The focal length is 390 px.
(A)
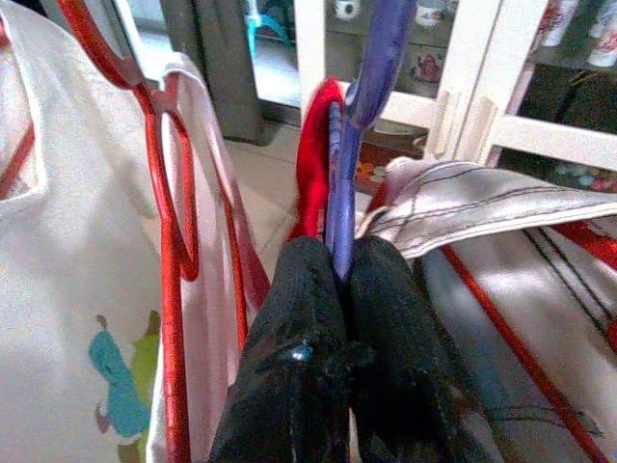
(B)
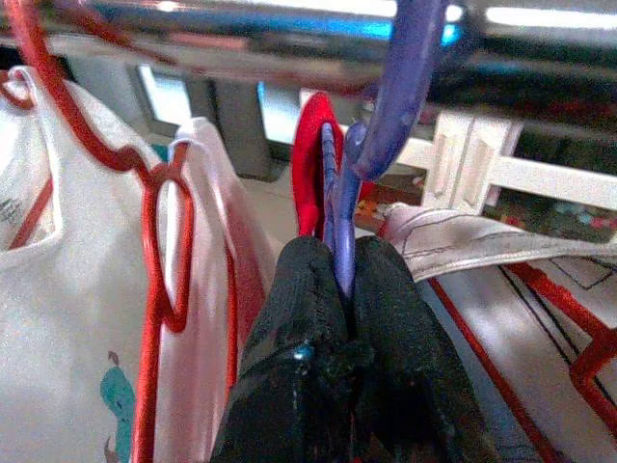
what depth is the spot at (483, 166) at roughly 80.5 cm
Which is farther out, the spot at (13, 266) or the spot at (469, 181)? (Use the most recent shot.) the spot at (469, 181)
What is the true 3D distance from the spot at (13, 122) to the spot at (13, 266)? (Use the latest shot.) roughly 11.2 cm
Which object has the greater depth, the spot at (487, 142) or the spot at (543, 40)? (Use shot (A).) the spot at (487, 142)
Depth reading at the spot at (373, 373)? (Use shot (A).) roughly 6.2 cm
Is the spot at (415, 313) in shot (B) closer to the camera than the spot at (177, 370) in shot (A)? yes
